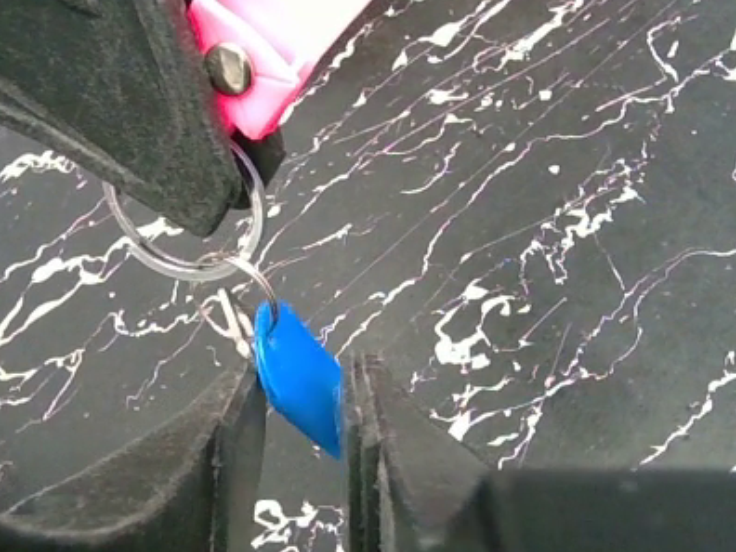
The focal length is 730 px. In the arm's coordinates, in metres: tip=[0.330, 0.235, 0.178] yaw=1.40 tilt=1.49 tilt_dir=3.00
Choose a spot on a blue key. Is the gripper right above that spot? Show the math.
Blue key: pixel (300, 378)
Spot straight below the gripper: (301, 366)
Error right in the image ≈ 0.003 m
Error up in the image ≈ -0.007 m
Image right, in the arm's axes = (cos(yaw), sin(yaw)) = (cos(1.40), sin(1.40)) = (0.170, 0.985)
Image up, in the arm's axes = (-sin(yaw), cos(yaw)) = (-0.985, 0.170)
Move = error right × image right + error up × image up = 0.003 × (0.170, 0.985) + (-0.007) × (-0.985, 0.170) = (0.007, 0.002) m
Goal = tip + move = (0.330, 0.235) + (0.007, 0.002) = (0.337, 0.237) m
Distance to move = √(0.007² + 0.002²) = 0.007 m
Lined up (within 0.02 m)? 0.007 < 0.02, so yes
